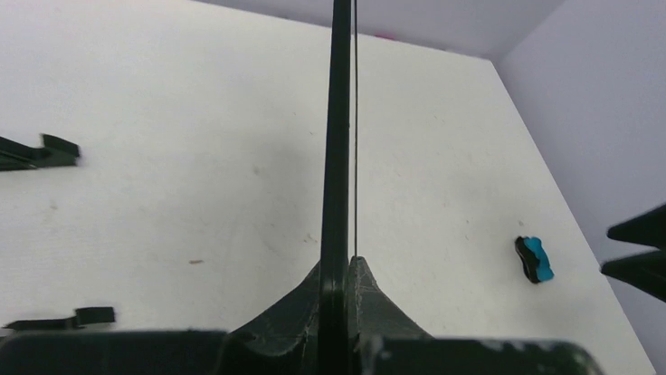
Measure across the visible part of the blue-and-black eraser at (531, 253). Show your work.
Real span ≈ 7.3 cm
Endpoints: (525, 236), (542, 281)
Span in the image = √((542 − 525)² + (281 − 236)²) = 48 px
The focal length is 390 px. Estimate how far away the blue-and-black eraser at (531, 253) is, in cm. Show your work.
Depth = focal length × real span / span in the image = 390 × 7.3 / 48 = 59.3 cm
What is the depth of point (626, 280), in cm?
38.7
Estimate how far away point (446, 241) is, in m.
0.556
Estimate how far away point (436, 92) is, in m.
0.708
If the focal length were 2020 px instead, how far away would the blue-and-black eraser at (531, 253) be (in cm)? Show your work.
Depth = focal length × real span / span in the image = 2020 × 7.3 / 48 = 307.2 cm
